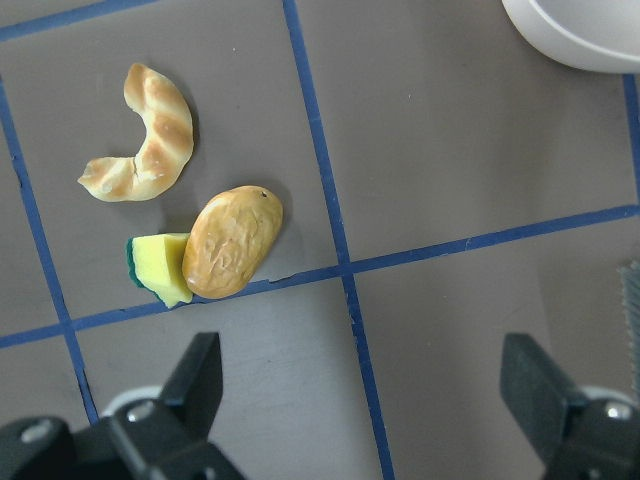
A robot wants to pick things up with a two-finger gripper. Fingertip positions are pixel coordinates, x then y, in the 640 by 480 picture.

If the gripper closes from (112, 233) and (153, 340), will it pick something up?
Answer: No

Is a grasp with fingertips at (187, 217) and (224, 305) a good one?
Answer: Yes

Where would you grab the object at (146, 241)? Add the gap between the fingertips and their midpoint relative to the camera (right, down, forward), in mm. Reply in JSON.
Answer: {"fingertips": [[191, 203], [246, 302]], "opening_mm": 85, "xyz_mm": [-80, 11, 348]}

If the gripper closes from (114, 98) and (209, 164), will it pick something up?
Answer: Yes

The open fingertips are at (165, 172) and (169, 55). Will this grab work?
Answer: No

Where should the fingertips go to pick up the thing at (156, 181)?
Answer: [[119, 98], [203, 168]]

